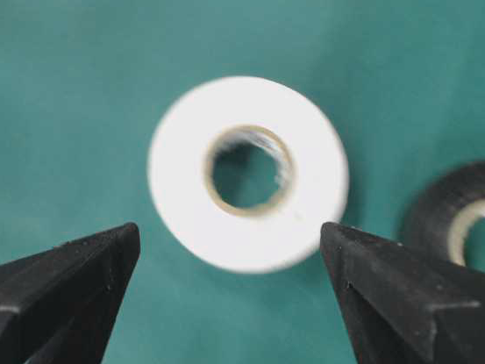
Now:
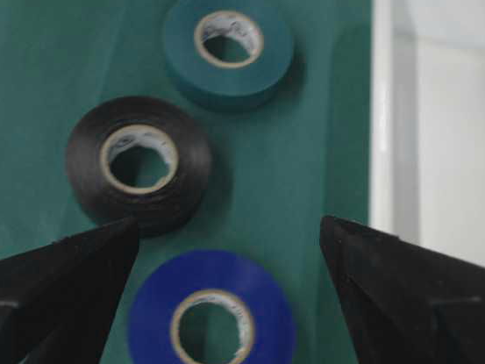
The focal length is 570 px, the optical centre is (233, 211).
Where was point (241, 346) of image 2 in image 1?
out of view
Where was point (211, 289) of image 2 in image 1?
out of view
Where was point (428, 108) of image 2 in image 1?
out of view
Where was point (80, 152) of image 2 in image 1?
[426, 230]
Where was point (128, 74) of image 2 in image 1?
[473, 114]
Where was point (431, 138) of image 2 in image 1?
out of view
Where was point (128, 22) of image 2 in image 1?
[480, 38]
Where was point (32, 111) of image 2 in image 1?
[354, 150]
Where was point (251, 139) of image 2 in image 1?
out of view
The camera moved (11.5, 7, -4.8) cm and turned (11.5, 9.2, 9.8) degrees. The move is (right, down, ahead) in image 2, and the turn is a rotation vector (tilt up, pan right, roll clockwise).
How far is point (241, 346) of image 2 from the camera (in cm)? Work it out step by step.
Same point in image 1: out of view, so can't triangulate
Estimated depth ≈ 25.5 cm
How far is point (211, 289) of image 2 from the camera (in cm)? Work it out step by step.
Same point in image 1: out of view, so can't triangulate
Estimated depth ≈ 25.7 cm
